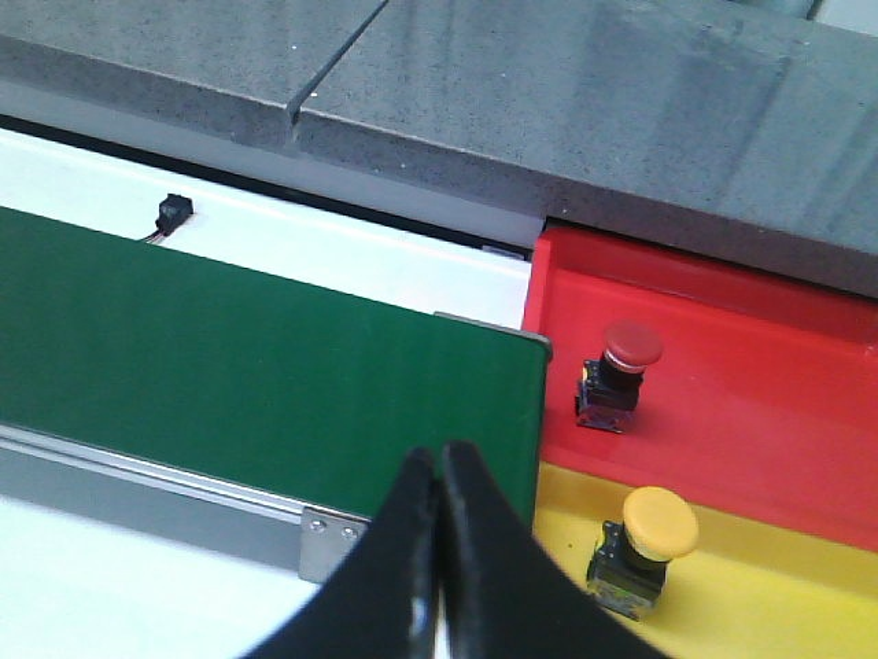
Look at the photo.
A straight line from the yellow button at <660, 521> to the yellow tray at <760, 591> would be 11.7 centimetres long.
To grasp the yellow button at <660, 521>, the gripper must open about 3.6 centimetres.
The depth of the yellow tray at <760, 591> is 40.0 centimetres.
